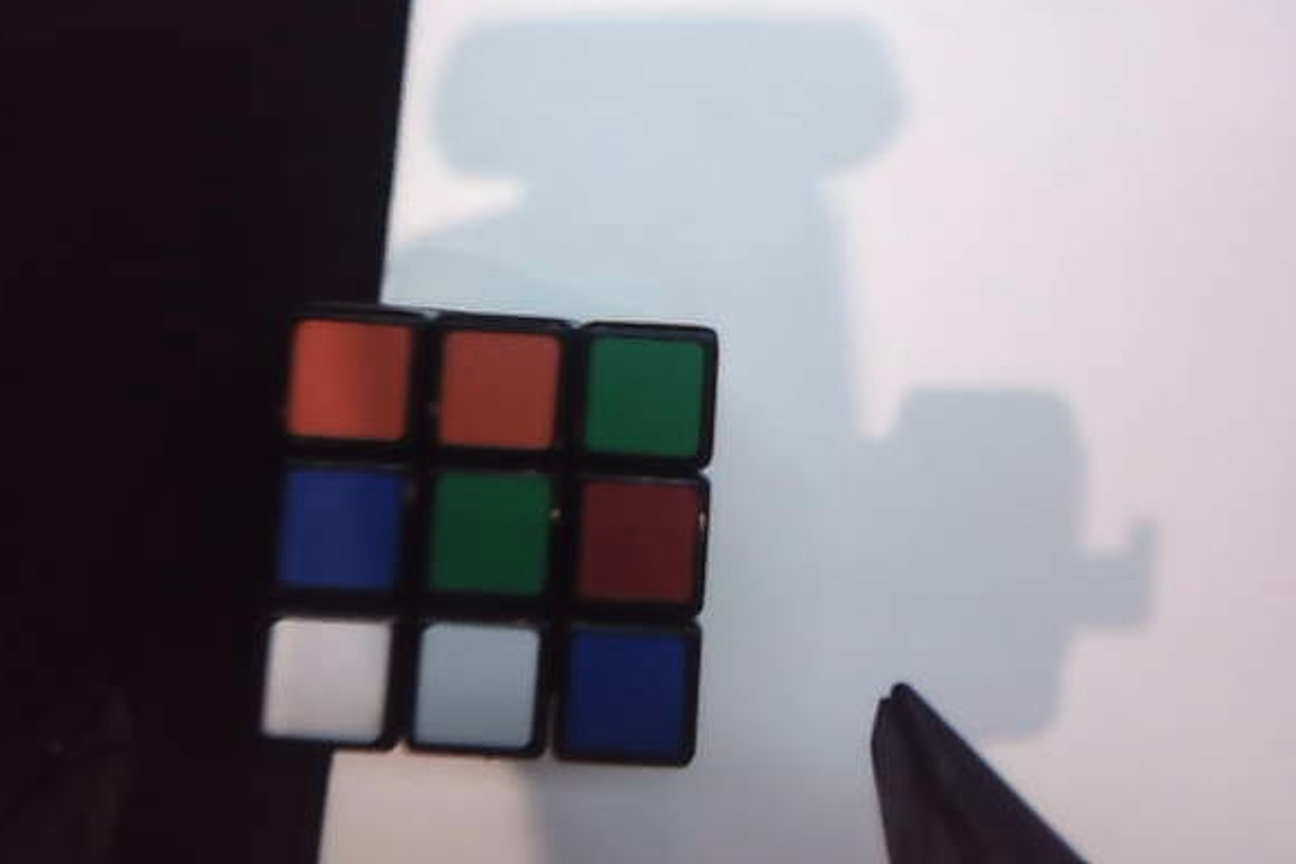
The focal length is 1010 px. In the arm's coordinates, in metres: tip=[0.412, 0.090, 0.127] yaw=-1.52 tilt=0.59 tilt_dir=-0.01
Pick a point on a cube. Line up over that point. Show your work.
Cube: pixel (479, 702)
Spot straight below the gripper: (523, 631)
Gap right in the picture ≈ -0.006 m
Gap up in the picture ≈ -0.010 m
Picture right, in the arm's axes = (cos(yaw), sin(yaw)) = (cos(-1.52), sin(-1.52)) = (0.051, -0.999)
Picture up, in the arm's axes = (-sin(yaw), cos(yaw)) = (0.999, 0.051)
Move = gap right × picture right + gap up × picture up = -0.006 × (0.051, -0.999) + (-0.010) × (0.999, 0.051) = (-0.010, 0.005) m
New position = tip + move = (0.412, 0.090) + (-0.010, 0.005) = (0.402, 0.095) m
Distance to move = √((-0.010)² + 0.005²) = 0.011 m
Lined up already (within 0.02 m)? 0.011 < 0.02, so yes
